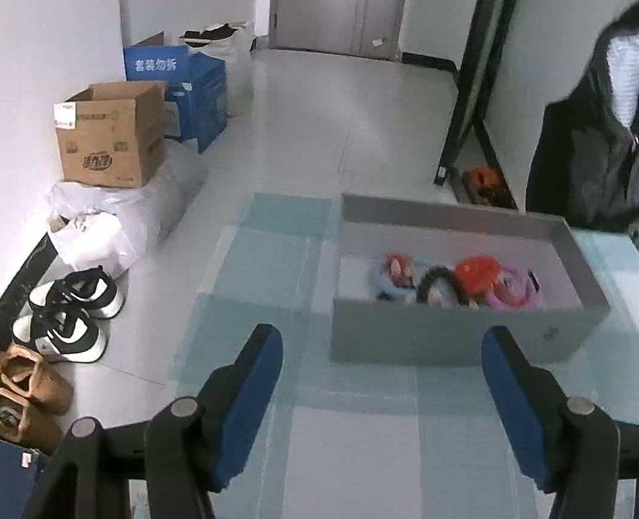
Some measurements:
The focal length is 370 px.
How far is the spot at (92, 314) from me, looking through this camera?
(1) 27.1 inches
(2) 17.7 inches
(1) 27.1 inches
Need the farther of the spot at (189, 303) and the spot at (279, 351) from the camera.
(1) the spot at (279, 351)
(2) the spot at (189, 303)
(2) the spot at (189, 303)
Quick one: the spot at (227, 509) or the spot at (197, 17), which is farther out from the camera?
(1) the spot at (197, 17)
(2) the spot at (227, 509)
(1) the spot at (197, 17)
